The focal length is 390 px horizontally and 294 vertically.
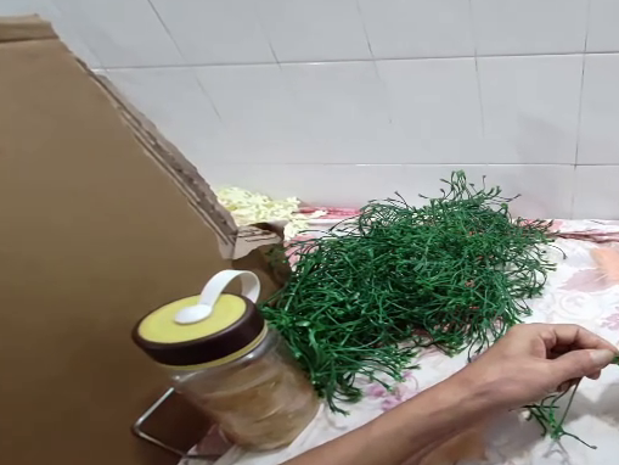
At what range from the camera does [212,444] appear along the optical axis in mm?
412

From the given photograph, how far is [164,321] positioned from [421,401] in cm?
17.6

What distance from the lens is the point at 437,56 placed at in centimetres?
55.6

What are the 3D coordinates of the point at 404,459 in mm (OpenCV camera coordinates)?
(53, 201, 251)

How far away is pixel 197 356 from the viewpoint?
0.305 meters

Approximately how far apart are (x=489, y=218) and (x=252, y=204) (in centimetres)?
45.4

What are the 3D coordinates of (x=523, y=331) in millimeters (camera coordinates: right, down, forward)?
(146, 98, 259)

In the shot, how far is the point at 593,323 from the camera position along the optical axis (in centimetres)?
35.3

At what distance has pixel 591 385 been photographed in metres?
0.288

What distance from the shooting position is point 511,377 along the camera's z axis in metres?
0.228

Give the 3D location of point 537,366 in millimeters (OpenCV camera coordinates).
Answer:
(140, 119, 226)

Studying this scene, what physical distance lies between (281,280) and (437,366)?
228mm

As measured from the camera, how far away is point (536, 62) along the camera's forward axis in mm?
492

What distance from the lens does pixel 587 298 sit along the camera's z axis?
39.1 cm

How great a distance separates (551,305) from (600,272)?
109 mm

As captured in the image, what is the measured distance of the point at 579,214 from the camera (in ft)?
1.922

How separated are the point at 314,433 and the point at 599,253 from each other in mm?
447
